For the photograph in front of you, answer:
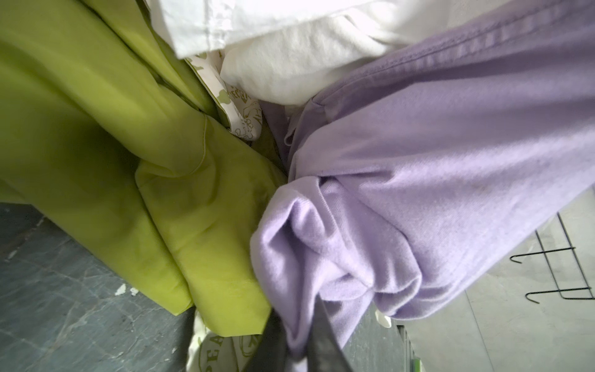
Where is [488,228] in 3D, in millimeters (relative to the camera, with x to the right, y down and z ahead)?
(84, 21, 91)

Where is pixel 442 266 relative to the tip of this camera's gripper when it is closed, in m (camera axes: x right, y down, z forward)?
(0.067, -0.013, 0.000)

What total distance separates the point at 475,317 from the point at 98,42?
0.786 meters

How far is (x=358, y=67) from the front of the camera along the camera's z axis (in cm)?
13.3

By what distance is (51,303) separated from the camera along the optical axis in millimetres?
104

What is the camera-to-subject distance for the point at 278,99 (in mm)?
162

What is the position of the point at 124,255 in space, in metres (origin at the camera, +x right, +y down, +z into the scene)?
(-0.095, 0.040, 0.114)

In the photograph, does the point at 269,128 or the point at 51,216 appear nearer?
the point at 51,216

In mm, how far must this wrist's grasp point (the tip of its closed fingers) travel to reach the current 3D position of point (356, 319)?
33

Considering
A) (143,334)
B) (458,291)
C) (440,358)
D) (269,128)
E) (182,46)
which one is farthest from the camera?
(440,358)

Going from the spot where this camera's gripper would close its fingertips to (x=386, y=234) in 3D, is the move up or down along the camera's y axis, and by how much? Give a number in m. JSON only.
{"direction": "up", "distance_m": 0.027}

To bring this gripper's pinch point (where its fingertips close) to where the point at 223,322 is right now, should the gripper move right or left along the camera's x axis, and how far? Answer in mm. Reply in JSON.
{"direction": "left", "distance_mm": 49}

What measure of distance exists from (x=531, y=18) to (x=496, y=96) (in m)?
0.030

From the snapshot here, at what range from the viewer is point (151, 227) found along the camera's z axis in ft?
0.403

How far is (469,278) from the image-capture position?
0.337 feet

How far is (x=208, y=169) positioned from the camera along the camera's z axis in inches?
5.89

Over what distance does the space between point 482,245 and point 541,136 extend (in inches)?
1.85

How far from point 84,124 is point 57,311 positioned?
0.088m

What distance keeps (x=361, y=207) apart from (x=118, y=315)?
5.93 inches

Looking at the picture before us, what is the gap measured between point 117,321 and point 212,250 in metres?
0.061

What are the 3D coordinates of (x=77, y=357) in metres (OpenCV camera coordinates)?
(-0.111, 0.085, 0.105)

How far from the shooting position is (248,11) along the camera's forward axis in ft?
0.255

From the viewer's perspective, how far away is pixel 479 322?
0.519 m

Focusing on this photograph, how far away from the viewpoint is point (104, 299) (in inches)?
4.68

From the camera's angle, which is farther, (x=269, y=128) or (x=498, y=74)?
(x=269, y=128)

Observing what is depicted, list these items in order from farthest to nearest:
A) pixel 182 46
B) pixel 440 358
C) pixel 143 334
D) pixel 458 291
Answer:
pixel 440 358 > pixel 143 334 > pixel 458 291 > pixel 182 46

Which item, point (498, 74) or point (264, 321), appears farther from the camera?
point (264, 321)
